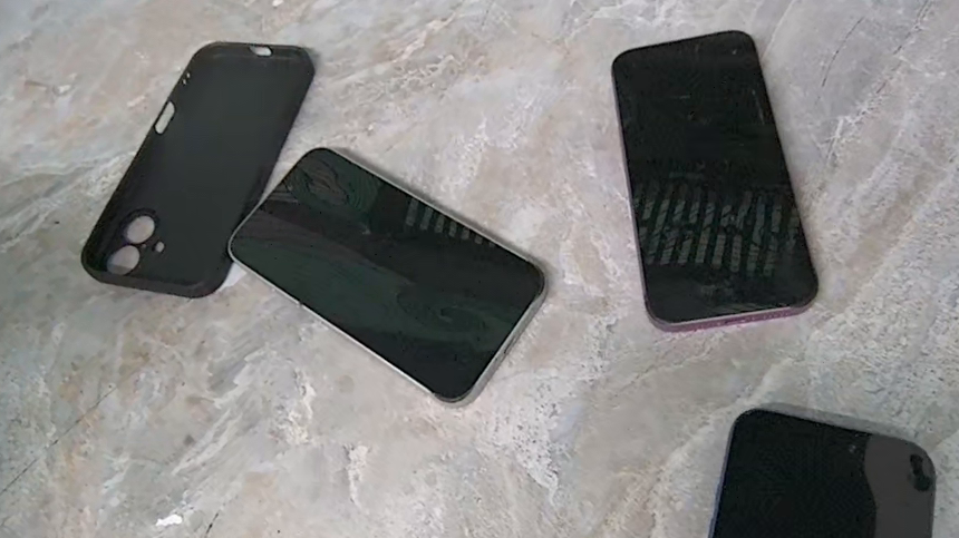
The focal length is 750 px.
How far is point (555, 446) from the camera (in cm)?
30.2
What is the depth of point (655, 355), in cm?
31.4
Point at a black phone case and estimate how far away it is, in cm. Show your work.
Pixel: (199, 174)
Opposite edges: (141, 290), (253, 44)
Size in the image = sqrt((253 - 141)**2 + (290 - 44)**2) = 270 px
Physical size ~ 15.1 cm
Depth = focal length * physical size / size in the image = 750 * 15.1 / 270 = 41.9 cm
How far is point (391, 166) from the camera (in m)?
0.383
